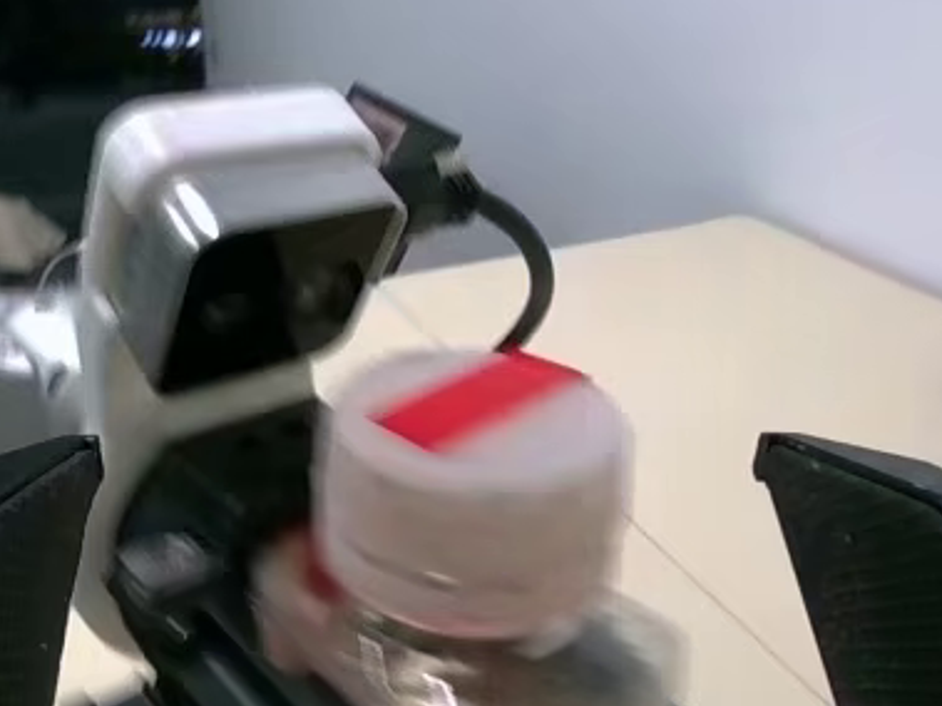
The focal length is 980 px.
How wide should I open the fingers to get around the white cap @ <483, 533>? Roughly is fine.
36 mm.
What's the camera's distance to the bottle? Roughly is fine.
106 mm.
